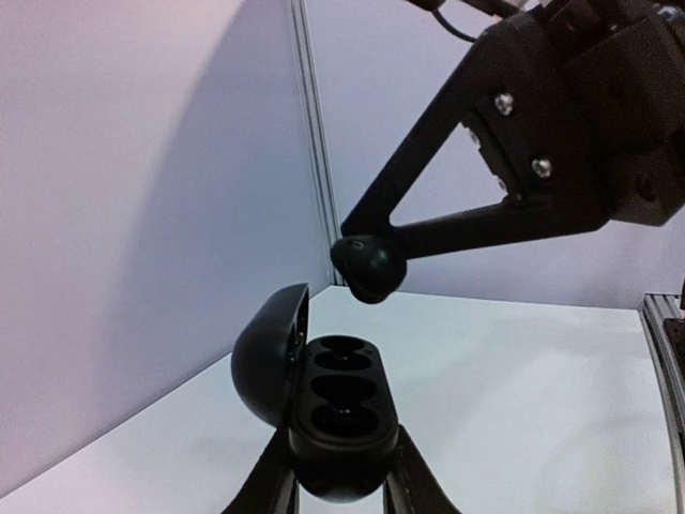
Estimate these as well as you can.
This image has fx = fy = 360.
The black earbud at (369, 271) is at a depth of 10.3cm.
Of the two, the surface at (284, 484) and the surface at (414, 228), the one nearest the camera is the surface at (284, 484).
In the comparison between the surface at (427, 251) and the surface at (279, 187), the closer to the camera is the surface at (427, 251).
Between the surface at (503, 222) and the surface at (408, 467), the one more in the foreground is the surface at (408, 467).
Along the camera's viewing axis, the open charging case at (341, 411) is 7.6cm out.
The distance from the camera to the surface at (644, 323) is 48.0cm.
